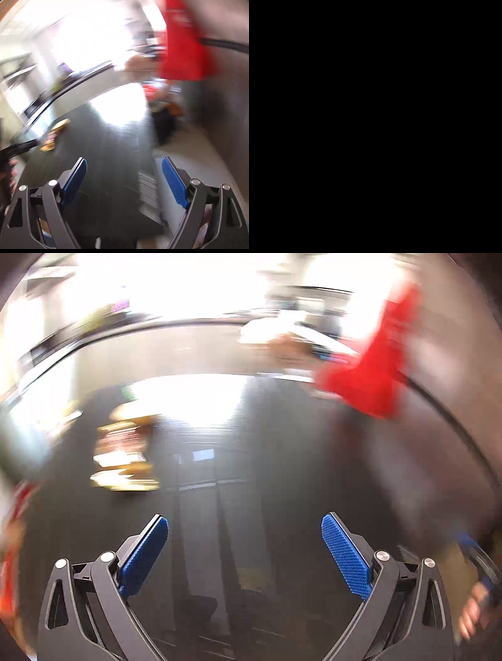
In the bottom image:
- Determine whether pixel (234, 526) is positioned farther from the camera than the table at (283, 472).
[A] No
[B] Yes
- A
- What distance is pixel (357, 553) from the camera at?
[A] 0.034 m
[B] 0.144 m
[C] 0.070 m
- C
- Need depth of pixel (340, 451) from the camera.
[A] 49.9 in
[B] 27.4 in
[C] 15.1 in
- C
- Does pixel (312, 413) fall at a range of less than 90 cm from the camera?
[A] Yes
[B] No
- A
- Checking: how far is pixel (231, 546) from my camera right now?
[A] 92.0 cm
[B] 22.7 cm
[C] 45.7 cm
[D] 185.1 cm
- B
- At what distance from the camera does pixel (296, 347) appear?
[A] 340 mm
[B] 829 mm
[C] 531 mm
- B
